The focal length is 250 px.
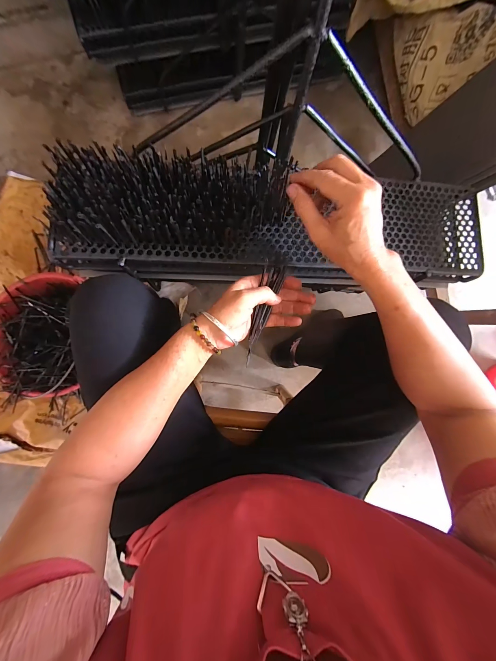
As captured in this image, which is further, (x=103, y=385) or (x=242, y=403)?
(x=242, y=403)

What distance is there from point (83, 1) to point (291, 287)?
28.14 inches

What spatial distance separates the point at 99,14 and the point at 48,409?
949mm

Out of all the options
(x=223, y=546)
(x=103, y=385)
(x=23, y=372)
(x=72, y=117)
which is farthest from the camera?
(x=72, y=117)

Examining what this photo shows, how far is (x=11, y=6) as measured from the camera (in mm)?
585

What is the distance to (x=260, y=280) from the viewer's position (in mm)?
320

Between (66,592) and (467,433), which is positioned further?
(467,433)

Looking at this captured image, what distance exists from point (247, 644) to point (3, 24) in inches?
46.66

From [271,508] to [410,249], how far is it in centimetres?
38.4

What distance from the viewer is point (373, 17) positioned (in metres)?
0.696

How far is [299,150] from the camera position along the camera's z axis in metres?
0.826

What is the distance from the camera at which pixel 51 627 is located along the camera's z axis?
157 mm

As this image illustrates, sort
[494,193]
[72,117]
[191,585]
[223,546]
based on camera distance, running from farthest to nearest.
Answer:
[494,193], [72,117], [223,546], [191,585]

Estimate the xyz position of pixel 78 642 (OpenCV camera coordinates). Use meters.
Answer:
(-0.106, 0.195, 0.157)

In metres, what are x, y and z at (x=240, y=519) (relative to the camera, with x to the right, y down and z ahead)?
(-0.008, 0.186, 0.246)

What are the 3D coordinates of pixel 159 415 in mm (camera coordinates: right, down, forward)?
(-102, 99, 291)

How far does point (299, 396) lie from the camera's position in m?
0.462

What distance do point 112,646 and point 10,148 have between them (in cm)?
109.9

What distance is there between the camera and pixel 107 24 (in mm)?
514

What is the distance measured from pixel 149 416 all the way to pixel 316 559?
206mm

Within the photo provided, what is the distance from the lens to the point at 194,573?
20.2cm

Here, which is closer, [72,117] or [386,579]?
[386,579]

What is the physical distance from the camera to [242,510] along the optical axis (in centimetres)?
25.5
